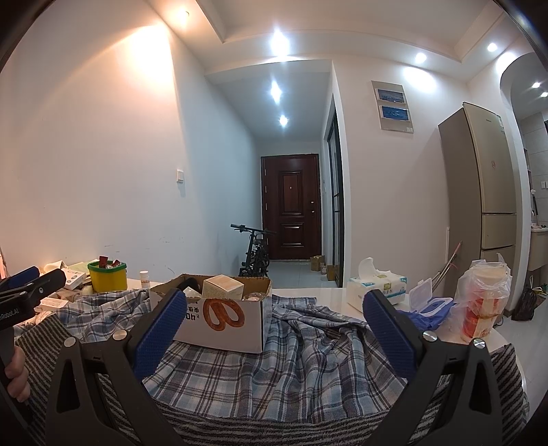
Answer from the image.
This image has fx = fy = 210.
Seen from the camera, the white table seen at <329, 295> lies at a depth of 55 cm.
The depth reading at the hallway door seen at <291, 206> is 426 cm.
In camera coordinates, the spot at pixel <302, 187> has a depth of 420 cm.
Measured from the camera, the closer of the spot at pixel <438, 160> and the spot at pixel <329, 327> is the spot at pixel <329, 327>.
